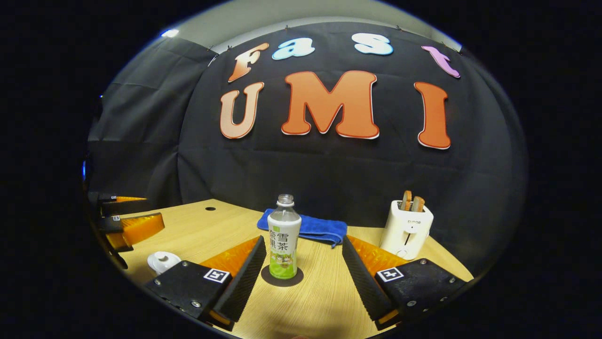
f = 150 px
Work out how far the bottle at column 284, row 244 is from the camera's viewpoint. I need it in m. Tell me briefly.
Somewhere near 0.219 m.

Quick one: the toaster at column 407, row 229 nearer the lens than the towel at column 312, row 228? Write 1 for yes and 0 for no.
1

Pick the farther one: the dark round coaster at column 282, row 282 or pixel column 384, row 93. Tell me briefly.
My answer is pixel column 384, row 93.

how about pixel column 263, row 92, is it farther than 1 m from the camera
Write 1 for yes and 0 for no.
0

Camera distance of pixel column 361, row 266? I need it in m. Tell me briefly.
Looks like 0.083 m.

Given 1 m, is pixel column 214, row 219 nearer the camera than that? Write 1 for yes and 0 for no.
1

For pixel column 279, row 199 and pixel column 421, row 172, which is farther from the camera? Tell me briefly.
The more distant is pixel column 421, row 172.

Looking at this photo, what's the depth of pixel column 384, row 240? I need it in m. Tell me briefly.
Around 0.313 m.

